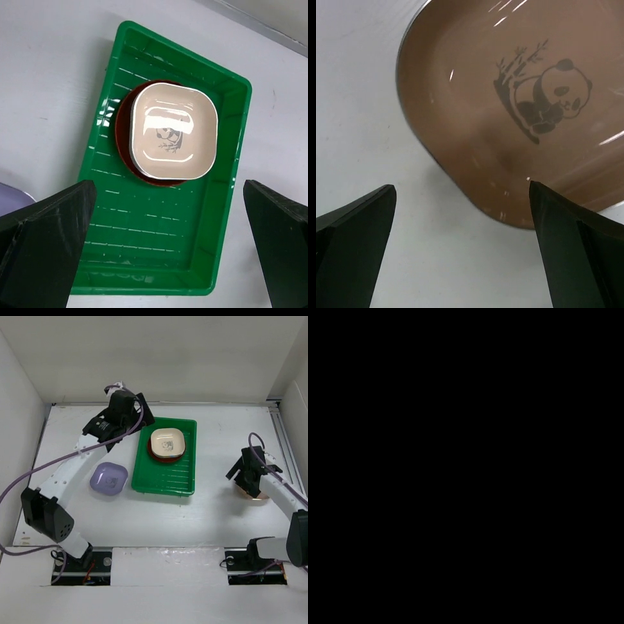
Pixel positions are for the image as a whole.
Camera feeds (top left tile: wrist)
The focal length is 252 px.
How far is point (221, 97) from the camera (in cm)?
48.1
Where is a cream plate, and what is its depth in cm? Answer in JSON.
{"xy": [174, 131], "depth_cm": 41.1}
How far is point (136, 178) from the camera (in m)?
0.407
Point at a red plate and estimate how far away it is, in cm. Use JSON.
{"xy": [122, 138], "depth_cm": 38.2}
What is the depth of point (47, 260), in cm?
9.6
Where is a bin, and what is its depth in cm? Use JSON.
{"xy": [225, 210], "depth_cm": 41.8}
